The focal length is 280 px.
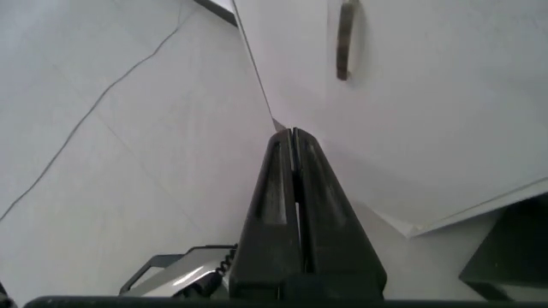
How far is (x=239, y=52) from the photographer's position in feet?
3.52

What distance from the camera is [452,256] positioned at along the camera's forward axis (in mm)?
695

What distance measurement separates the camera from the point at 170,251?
87.1 centimetres

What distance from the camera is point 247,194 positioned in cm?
87.6

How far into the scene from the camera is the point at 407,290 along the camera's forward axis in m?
0.68

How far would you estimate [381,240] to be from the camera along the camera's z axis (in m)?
0.74

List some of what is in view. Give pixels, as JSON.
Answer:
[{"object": "floor", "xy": [128, 154]}]
